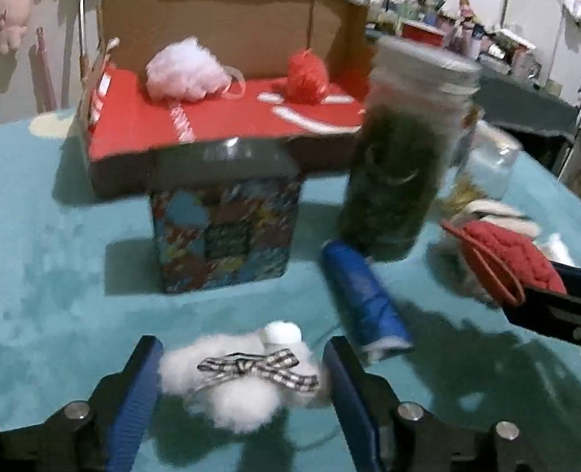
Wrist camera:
Query: From the camera's point of view, is the surface at x=253, y=335 more than 50 mm away?
Result: yes
Query: For my depth test, please say which of the surface at x=508, y=402 and the surface at x=228, y=123 is the farther object.
Result: surface at x=228, y=123
Query: Which sits closer to the camera, the surface at x=465, y=370 or the surface at x=356, y=446, in this frame?
Result: surface at x=356, y=446
Query: Note to self: check how much farther the surface at x=46, y=111 is from the camera than the surface at x=506, y=367. [millimeters] Digits only.
Result: 887
Query: How far is it from the surface at x=465, y=370 over to the surface at x=253, y=335 in millimeters? Digits only.
Result: 120
